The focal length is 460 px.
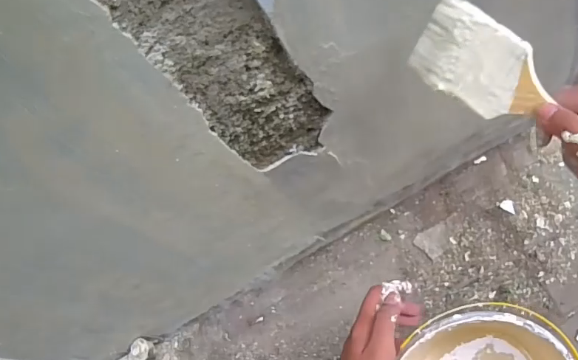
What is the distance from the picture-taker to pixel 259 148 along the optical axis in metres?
0.42

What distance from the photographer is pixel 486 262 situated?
562mm

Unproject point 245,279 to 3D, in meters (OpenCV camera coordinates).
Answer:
(-0.064, 0.137, 0.636)

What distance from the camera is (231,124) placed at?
0.38 meters

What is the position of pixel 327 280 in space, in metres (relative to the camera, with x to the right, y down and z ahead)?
(0.053, 0.142, 0.637)

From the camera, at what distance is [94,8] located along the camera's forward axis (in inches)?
9.49

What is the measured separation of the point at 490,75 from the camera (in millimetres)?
299

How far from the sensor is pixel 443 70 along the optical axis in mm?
318

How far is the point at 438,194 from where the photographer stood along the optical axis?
0.62 meters

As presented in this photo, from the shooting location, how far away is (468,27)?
0.30m

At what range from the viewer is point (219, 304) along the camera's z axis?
0.68 meters

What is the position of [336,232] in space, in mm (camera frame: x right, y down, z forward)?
(66, 72, 627)
